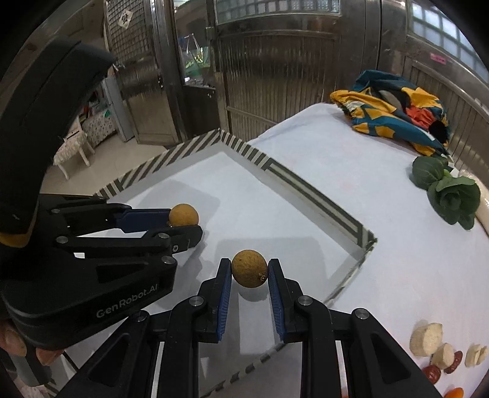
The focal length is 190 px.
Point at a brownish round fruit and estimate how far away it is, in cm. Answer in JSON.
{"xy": [248, 264], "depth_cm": 11.3}
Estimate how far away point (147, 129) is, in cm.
179.3
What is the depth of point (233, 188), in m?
0.207
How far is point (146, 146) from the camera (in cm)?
195.3
